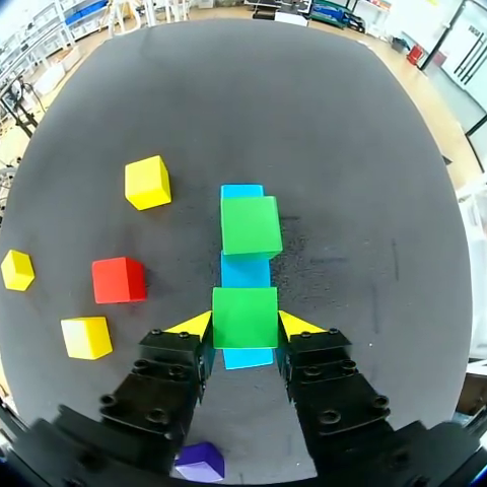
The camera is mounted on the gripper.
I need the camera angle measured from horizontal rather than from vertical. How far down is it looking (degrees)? 77
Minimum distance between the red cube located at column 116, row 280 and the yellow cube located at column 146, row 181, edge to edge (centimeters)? 4.2
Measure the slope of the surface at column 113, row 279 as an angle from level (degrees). 3
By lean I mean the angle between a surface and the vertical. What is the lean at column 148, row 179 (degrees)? 86
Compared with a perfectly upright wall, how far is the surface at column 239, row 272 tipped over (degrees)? 89
